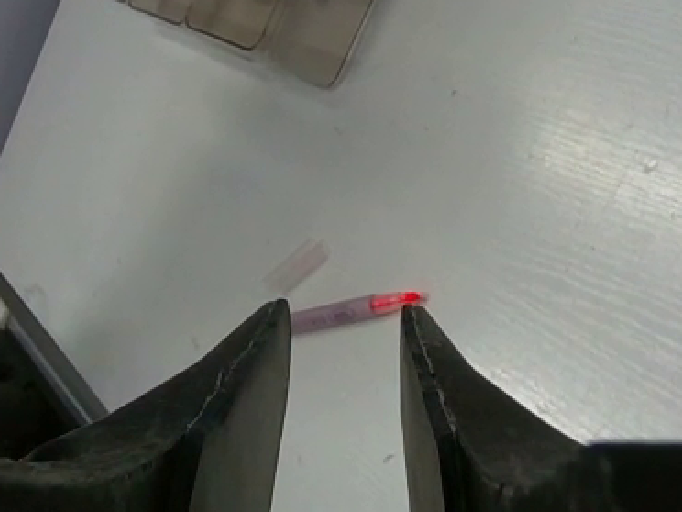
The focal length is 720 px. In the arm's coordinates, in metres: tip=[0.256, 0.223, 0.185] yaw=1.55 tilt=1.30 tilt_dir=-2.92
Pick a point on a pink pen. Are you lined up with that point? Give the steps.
Pink pen: at (351, 311)
Going straight down, the gripper lands at: (651, 389)
Error right in the image ≈ -0.146 m
Error up in the image ≈ 0.049 m
Image right, in the arm's axes = (cos(yaw), sin(yaw)) = (cos(1.55), sin(1.55)) = (0.021, 1.000)
Image up, in the arm's axes = (-sin(yaw), cos(yaw)) = (-1.000, 0.021)
Move = error right × image right + error up × image up = -0.146 × (0.021, 1.000) + 0.049 × (-1.000, 0.021) = (-0.052, -0.145) m
New position = tip + move = (0.256, 0.223) + (-0.052, -0.145) = (0.204, 0.078) m
Distance to move = √((-0.052)² + (-0.145)²) = 0.154 m
Lined up (within 0.02 m)? 0.154 ≥ 0.02, so no
